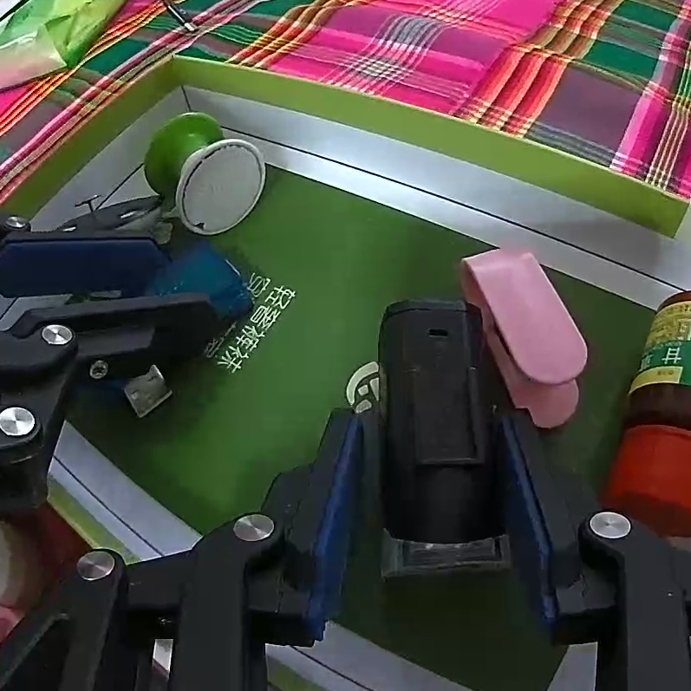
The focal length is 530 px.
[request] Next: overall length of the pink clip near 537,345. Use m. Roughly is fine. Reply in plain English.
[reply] The physical length of the pink clip near 537,345 comes to roughly 0.05m.
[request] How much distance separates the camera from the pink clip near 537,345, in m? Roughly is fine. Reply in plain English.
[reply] The pink clip near 537,345 is at a depth of 0.12m.
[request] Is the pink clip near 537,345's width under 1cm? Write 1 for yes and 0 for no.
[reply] 0
